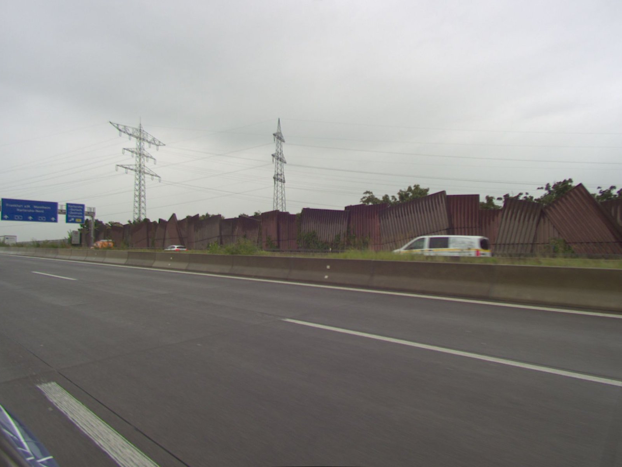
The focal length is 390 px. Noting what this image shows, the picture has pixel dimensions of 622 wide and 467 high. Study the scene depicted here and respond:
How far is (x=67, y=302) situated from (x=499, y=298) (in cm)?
1062

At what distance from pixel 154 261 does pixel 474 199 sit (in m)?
23.8

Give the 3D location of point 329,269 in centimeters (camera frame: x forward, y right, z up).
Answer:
(1274, 62, -116)

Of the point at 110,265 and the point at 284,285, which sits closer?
the point at 284,285

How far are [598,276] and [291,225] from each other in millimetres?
37682

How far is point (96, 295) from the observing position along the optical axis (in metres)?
11.0

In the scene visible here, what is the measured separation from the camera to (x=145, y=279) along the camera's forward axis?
15.3 meters

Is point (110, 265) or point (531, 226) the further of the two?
point (531, 226)

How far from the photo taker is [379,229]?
36.5 meters

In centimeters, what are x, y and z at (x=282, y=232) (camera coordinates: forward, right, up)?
(4573, -328, 13)

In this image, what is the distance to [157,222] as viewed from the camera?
6584 cm

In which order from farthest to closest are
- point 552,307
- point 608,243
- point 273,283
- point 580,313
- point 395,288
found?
point 608,243, point 273,283, point 395,288, point 552,307, point 580,313

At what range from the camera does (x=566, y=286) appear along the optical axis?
8.27 meters

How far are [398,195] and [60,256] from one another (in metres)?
31.4

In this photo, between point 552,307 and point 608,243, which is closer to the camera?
point 552,307

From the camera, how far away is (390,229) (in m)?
35.5

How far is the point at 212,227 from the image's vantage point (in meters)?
55.4

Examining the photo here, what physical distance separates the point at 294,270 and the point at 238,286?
2.12 meters

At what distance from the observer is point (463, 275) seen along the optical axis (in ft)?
32.0

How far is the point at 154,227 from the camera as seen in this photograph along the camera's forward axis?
67611 mm

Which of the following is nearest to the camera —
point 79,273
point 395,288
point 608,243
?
point 395,288

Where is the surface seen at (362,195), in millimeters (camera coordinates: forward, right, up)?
(45672, 6063, 4387)

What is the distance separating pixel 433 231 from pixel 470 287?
23.9 metres
